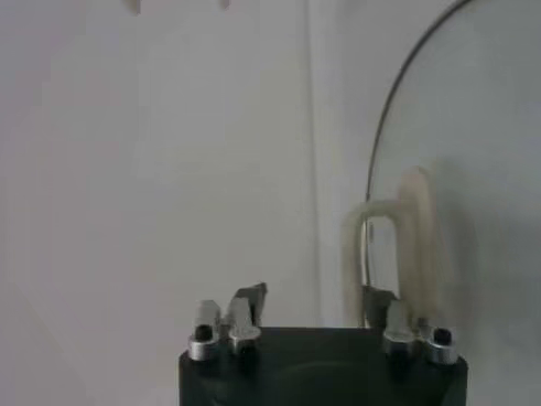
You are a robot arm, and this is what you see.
1. How far away from the viewer does the surface at (x=34, y=60) sit? No need to be exact.
55 centimetres
2. How far from the camera would you say the surface at (x=183, y=30) is? No need to be exact.
56 centimetres
3. What's the distance between the surface at (x=94, y=363) and the surface at (x=34, y=60)? No need to be exact.
45 centimetres
4. Need to know the nearer one: the surface at (x=116, y=46) or the surface at (x=447, y=269).
The surface at (x=447, y=269)
5. Between the surface at (x=428, y=139) and the surface at (x=532, y=355), which is at greater depth?
The surface at (x=428, y=139)
6. From the viewpoint of this shot, is the surface at (x=94, y=363) under 80 centimetres away?
Yes
